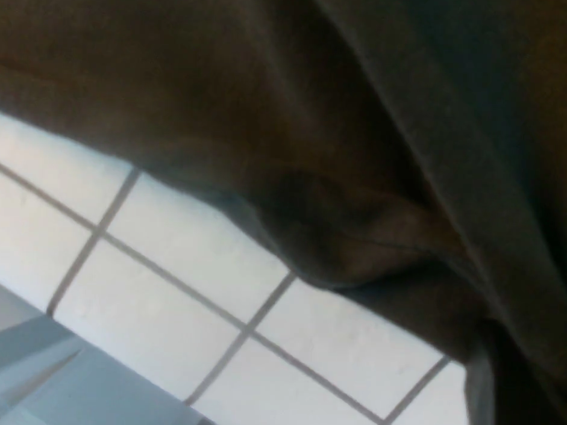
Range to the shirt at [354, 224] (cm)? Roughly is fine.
Roughly 13 cm.

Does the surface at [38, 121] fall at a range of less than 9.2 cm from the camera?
No.

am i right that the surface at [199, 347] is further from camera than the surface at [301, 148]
Yes.

